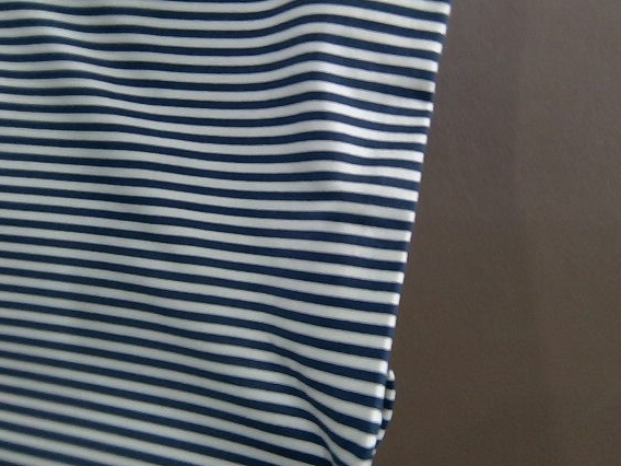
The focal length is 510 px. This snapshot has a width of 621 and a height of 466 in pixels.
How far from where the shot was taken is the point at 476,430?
195 millimetres

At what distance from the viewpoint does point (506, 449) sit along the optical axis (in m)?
0.20

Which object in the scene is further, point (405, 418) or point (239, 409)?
point (405, 418)

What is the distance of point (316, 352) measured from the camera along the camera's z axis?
17.3 cm

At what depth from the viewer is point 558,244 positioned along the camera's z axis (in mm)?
190

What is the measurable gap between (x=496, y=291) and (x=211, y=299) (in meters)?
0.11

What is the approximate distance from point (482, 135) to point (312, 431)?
12.3 cm

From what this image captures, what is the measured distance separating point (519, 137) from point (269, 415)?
135 mm

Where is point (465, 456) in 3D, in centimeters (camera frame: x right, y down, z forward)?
(6.0, 8.7, 19.6)

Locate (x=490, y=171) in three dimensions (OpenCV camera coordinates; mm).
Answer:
(67, -23, 189)

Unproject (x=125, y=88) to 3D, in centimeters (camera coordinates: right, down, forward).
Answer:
(-7.2, -5.6, 19.6)

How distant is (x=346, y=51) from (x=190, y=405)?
141 millimetres

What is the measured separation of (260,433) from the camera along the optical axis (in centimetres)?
17.4

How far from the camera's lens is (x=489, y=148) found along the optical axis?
189 millimetres

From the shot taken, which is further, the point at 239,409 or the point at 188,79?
the point at 188,79

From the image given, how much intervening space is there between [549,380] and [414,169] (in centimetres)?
9.5

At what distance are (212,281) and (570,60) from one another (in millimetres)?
153

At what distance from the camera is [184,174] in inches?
7.64

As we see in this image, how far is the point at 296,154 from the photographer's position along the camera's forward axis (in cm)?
18.7

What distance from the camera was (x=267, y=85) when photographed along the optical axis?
0.632 ft
